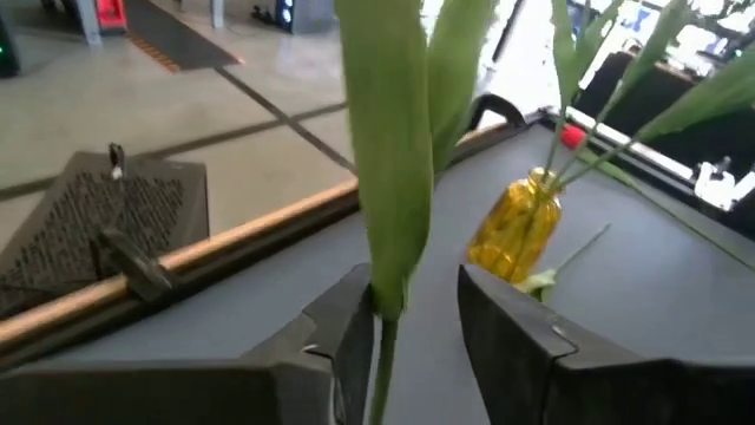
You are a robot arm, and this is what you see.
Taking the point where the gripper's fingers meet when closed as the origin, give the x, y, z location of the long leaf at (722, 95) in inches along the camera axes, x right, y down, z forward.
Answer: (8.0, -3.7, 5.0)
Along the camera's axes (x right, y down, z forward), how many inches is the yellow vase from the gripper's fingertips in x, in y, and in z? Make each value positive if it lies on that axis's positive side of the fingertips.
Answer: (4.1, 0.5, 9.8)
